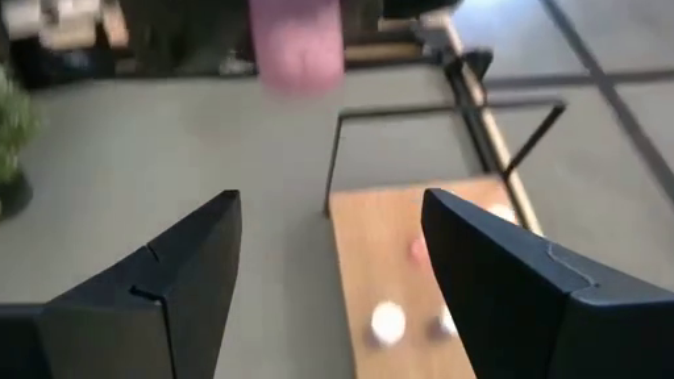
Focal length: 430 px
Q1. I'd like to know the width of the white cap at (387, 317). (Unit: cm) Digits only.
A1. 2.6

